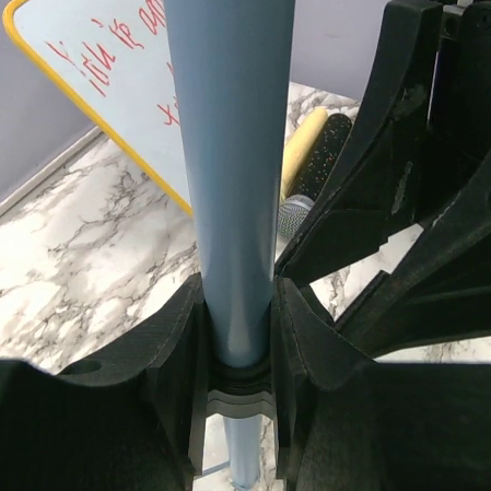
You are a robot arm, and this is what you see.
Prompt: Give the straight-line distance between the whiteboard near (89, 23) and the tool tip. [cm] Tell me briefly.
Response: I estimate 36.2 centimetres.

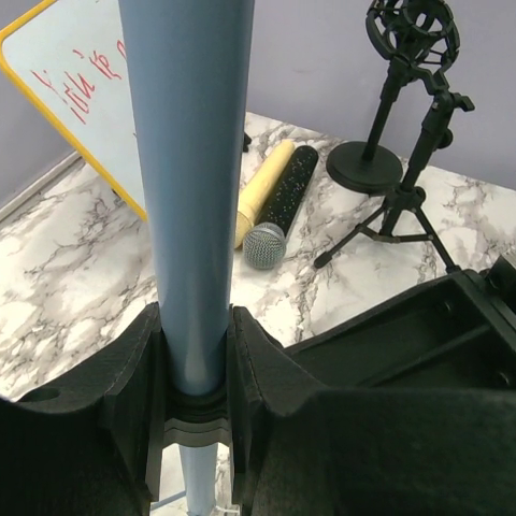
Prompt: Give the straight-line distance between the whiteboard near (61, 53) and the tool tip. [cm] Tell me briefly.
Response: I estimate 35.8 centimetres.

